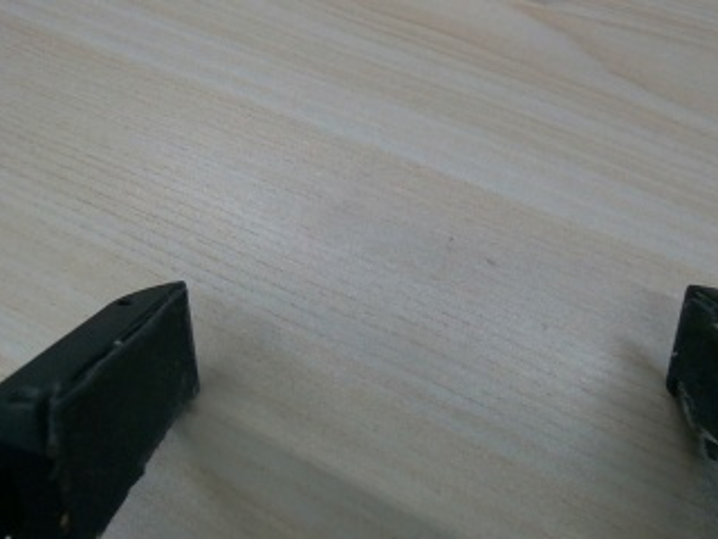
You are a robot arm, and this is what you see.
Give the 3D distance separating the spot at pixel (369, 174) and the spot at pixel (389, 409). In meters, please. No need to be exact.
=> 0.06 metres
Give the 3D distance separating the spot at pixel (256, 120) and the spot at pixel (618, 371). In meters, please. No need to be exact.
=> 0.10 metres
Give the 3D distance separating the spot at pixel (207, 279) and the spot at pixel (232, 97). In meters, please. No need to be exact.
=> 0.05 metres
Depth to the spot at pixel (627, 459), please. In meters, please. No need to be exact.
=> 0.09 metres
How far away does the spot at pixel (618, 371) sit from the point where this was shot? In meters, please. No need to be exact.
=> 0.09 metres
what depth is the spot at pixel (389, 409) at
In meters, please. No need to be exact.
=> 0.09 metres
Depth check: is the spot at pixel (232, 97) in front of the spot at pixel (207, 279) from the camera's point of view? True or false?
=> False
